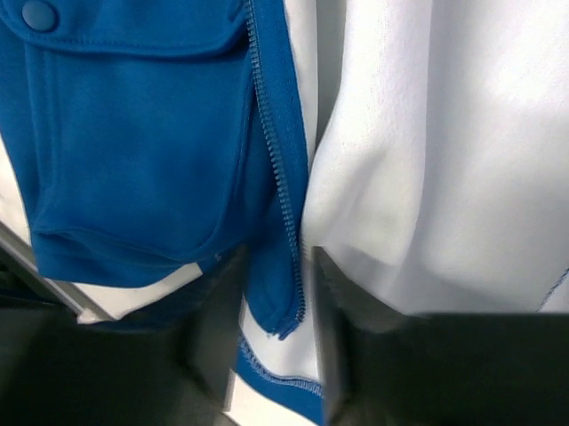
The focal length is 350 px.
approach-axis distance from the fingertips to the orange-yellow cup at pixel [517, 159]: not in frame
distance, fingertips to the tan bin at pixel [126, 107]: tan bin not visible
